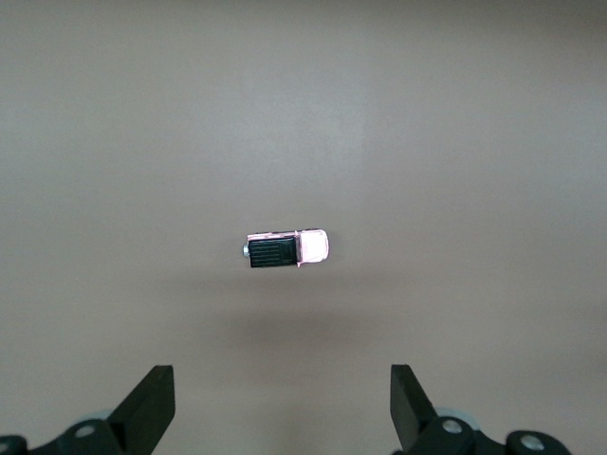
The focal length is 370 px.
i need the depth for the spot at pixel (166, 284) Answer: 598 mm
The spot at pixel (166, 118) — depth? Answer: 568 mm
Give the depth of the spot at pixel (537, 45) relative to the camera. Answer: 571 mm
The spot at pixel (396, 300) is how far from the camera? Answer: 611 mm
